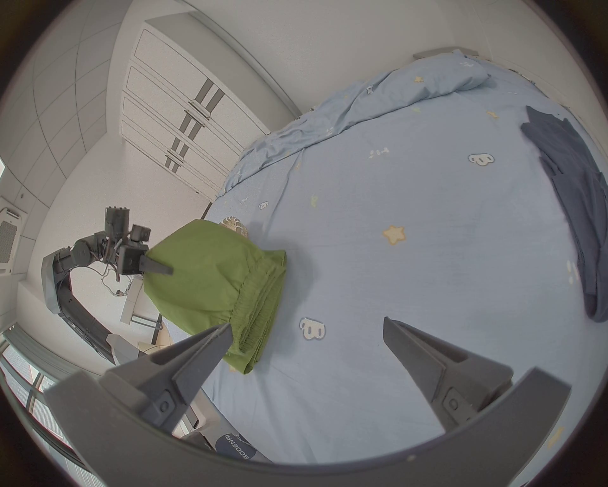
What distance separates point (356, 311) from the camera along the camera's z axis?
0.22 m

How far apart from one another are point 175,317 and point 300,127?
2.507 feet

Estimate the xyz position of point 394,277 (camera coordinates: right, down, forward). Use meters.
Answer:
(0.128, 0.047, 0.210)

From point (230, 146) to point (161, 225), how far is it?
1581 mm

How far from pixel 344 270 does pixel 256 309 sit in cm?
16.0

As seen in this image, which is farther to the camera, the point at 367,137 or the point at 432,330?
the point at 367,137

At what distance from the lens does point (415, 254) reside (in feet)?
0.67

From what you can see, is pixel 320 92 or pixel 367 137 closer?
pixel 367 137

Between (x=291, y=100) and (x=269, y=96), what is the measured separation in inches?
8.76

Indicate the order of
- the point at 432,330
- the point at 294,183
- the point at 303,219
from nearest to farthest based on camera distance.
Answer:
the point at 432,330 → the point at 303,219 → the point at 294,183

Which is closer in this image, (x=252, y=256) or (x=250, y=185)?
(x=252, y=256)

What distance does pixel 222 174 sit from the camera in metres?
1.65

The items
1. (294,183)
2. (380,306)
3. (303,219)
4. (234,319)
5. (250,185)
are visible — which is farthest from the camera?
(250,185)

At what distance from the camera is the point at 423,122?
302mm

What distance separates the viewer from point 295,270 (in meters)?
0.33

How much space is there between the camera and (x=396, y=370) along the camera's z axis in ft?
0.49

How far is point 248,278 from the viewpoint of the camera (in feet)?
0.84

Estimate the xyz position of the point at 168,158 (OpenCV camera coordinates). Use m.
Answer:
(-1.633, -1.035, 1.502)

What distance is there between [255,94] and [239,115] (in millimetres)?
237

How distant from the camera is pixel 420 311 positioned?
16.9 centimetres

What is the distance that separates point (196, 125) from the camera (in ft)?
3.60

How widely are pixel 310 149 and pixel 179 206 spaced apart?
2306 millimetres

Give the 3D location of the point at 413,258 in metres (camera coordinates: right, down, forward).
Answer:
(0.155, 0.021, 0.205)
